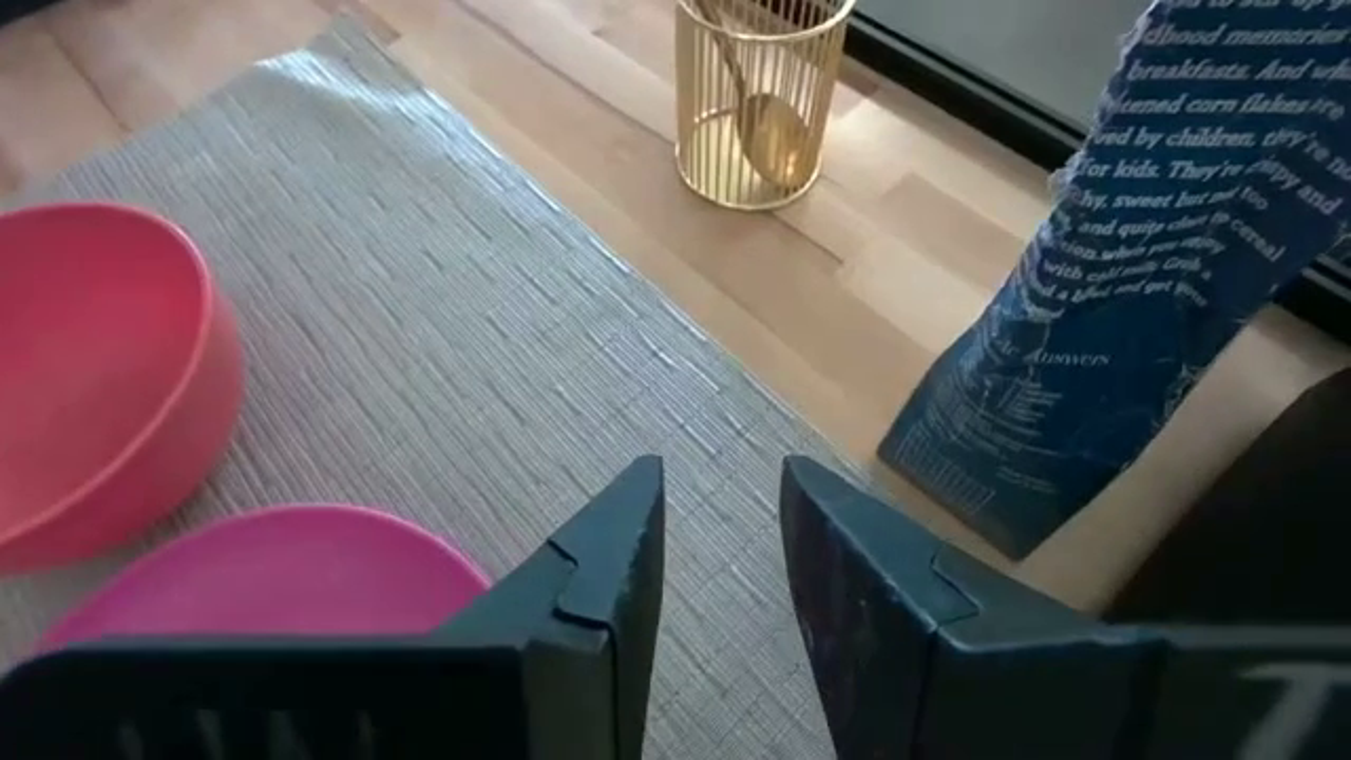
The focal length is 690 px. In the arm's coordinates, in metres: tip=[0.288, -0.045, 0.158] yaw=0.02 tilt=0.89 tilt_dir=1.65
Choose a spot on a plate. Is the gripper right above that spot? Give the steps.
Plate: pixel (277, 571)
Going straight down, the gripper lands at: (734, 656)
Error right in the image ≈ -0.172 m
Error up in the image ≈ 0.028 m
Image right, in the arm's axes = (cos(yaw), sin(yaw)) = (cos(0.02), sin(0.02)) = (1.000, 0.020)
Image up, in the arm's axes = (-sin(yaw), cos(yaw)) = (-0.020, 1.000)
Move = error right × image right + error up × image up = -0.172 × (1.000, 0.020) + 0.028 × (-0.020, 1.000) = (-0.173, 0.025) m
Goal = tip + move = (0.288, -0.045) + (-0.173, 0.025) = (0.115, -0.020) m
Distance to move = √((-0.173)² + 0.025²) = 0.175 m
Lined up (within 0.02 m)? 0.175 ≥ 0.02, so no
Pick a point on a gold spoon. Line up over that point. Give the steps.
Gold spoon: pixel (765, 129)
Going straight down, the gripper lands at: (734, 656)
Error right in the image ≈ 0.024 m
Error up in the image ≈ 0.225 m
Image right, in the arm's axes = (cos(yaw), sin(yaw)) = (cos(0.02), sin(0.02)) = (1.000, 0.020)
Image up, in the arm's axes = (-sin(yaw), cos(yaw)) = (-0.020, 1.000)
Move = error right × image right + error up × image up = 0.024 × (1.000, 0.020) + 0.225 × (-0.020, 1.000) = (0.019, 0.225) m
Goal = tip + move = (0.288, -0.045) + (0.019, 0.225) = (0.307, 0.180) m
Distance to move = √(0.019² + 0.225²) = 0.226 m
Lined up to begin with (within 0.02 m)? 0.226 ≥ 0.02, so no
